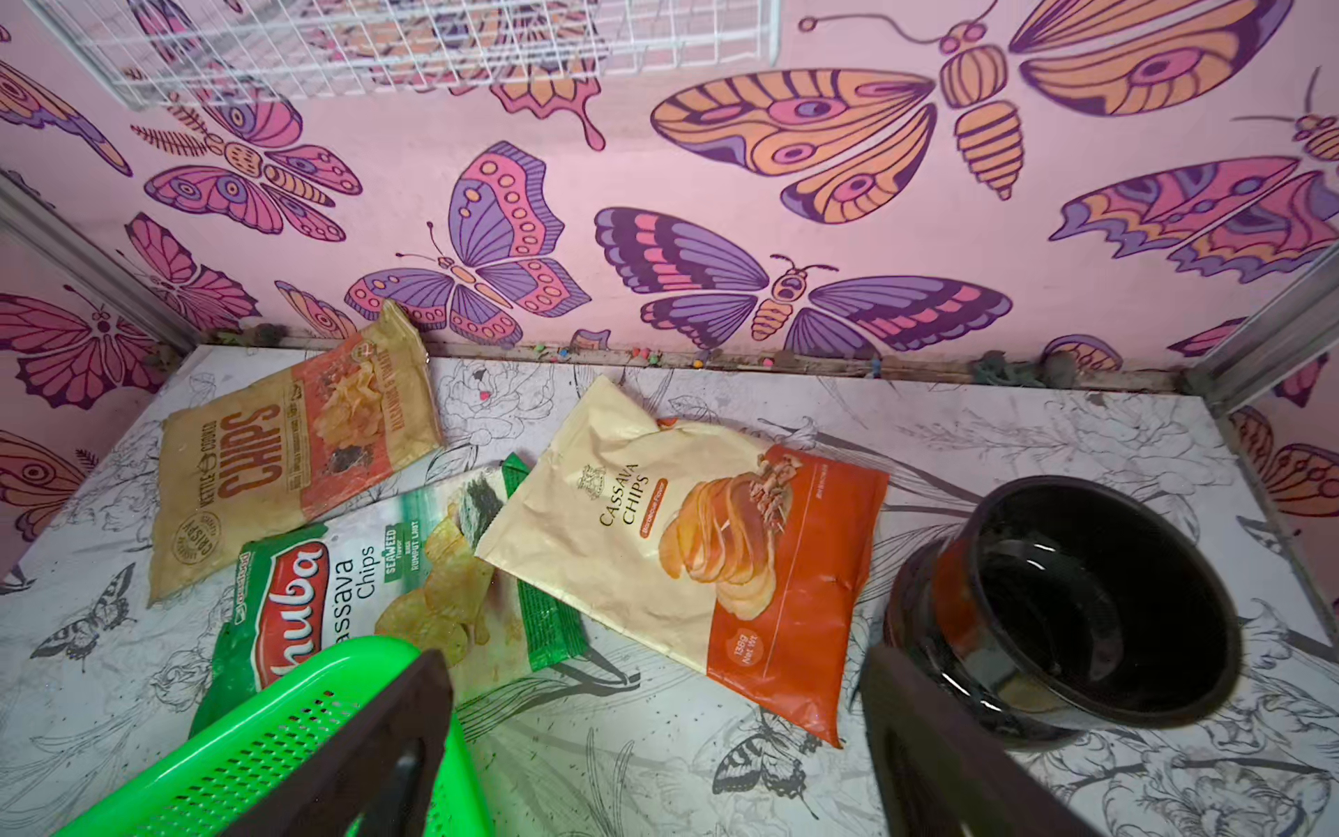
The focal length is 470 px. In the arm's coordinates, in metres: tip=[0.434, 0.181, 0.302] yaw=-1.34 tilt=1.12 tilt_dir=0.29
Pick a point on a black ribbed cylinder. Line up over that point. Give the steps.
Black ribbed cylinder: pixel (1064, 608)
Where the gripper would land: (708, 762)
Gap right in the image ~ 0.183 m
Gap up in the image ~ 0.054 m
Image right, in the arm's axes = (cos(yaw), sin(yaw)) = (cos(-1.34), sin(-1.34)) = (0.229, -0.973)
Image up, in the arm's axes = (-sin(yaw), cos(yaw)) = (0.973, 0.229)
Move = gap right * image right + gap up * image up = 0.183 * (0.229, -0.973) + 0.054 * (0.973, 0.229) = (0.094, -0.166) m
Goal = tip + move = (0.434, 0.181) + (0.094, -0.166) = (0.528, 0.015) m
Distance to move = sqrt(0.094**2 + (-0.166)**2) = 0.191 m
Lined up already (within 0.02 m)? 0.191 >= 0.02, so no
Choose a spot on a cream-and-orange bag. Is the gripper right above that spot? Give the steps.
Cream-and-orange bag: pixel (688, 552)
Where the gripper would land: (708, 762)
Gap right in the image ~ -0.007 m
Gap up in the image ~ 0.130 m
Image right, in the arm's axes = (cos(yaw), sin(yaw)) = (cos(-1.34), sin(-1.34)) = (0.229, -0.973)
Image up, in the arm's axes = (-sin(yaw), cos(yaw)) = (0.973, 0.229)
Move = gap right * image right + gap up * image up = -0.007 * (0.229, -0.973) + 0.130 * (0.973, 0.229) = (0.125, 0.037) m
Goal = tip + move = (0.434, 0.181) + (0.125, 0.037) = (0.559, 0.218) m
Distance to move = sqrt(0.125**2 + 0.037**2) = 0.130 m
Lined up (within 0.02 m)? 0.130 >= 0.02, so no
